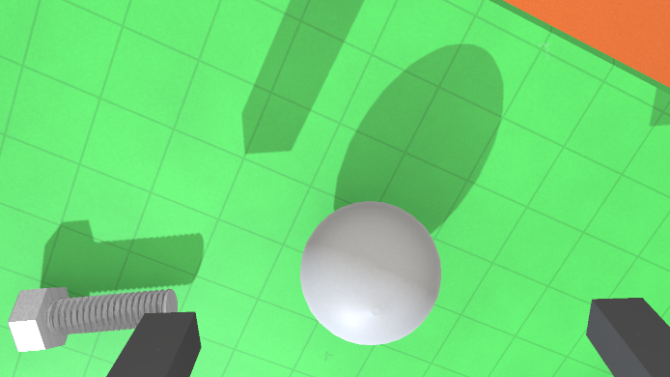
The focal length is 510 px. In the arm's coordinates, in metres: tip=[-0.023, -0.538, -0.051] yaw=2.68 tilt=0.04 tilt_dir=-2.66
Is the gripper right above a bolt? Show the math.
Bolt: at (67, 315)
Spot straight below the gripper: (382, 263)
Error right in the picture ≈ -0.100 m
Error up in the picture ≈ -0.007 m
Picture right, in the arm's axes = (cos(yaw), sin(yaw)) = (cos(2.68), sin(2.68)) = (-0.895, 0.445)
Picture up, in the arm's axes = (-sin(yaw), cos(yaw)) = (-0.445, -0.895)
Move = error right × picture right + error up × picture up = -0.100 × (-0.895, 0.445) + (-0.007) × (-0.445, -0.895) = (0.093, -0.038) m
Goal = tip + move = (-0.023, -0.538) + (0.093, -0.038) = (0.070, -0.576) m
Distance to move = √(0.093² + (-0.038)²) = 0.100 m
Lined up (within 0.02 m)? 0.100 ≥ 0.02, so no
